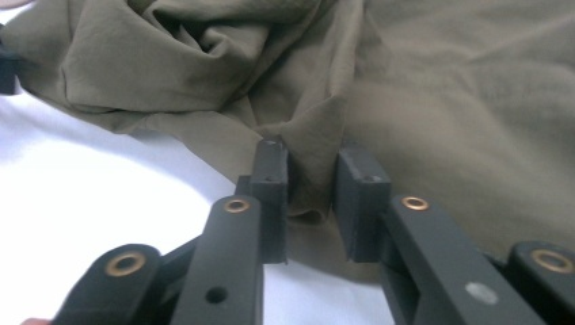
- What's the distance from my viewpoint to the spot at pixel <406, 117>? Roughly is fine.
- Around 15 cm
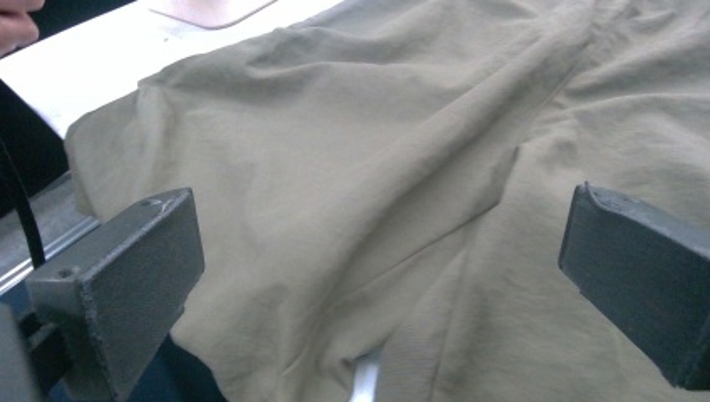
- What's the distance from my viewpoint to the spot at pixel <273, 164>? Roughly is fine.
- Around 22 cm
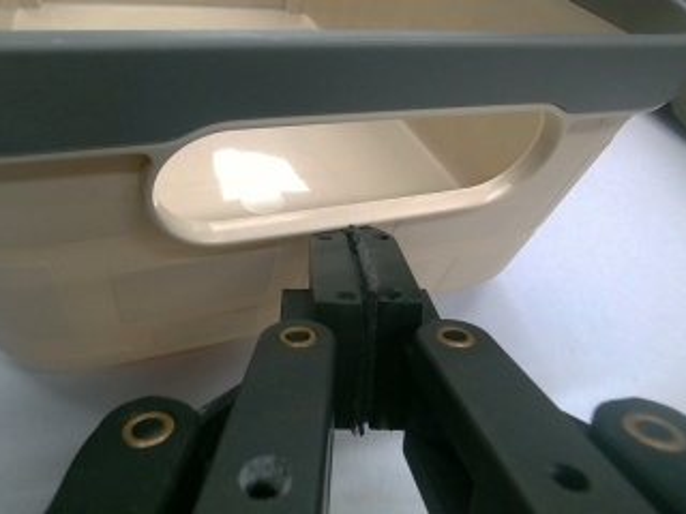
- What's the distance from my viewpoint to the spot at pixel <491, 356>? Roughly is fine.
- Around 7 cm
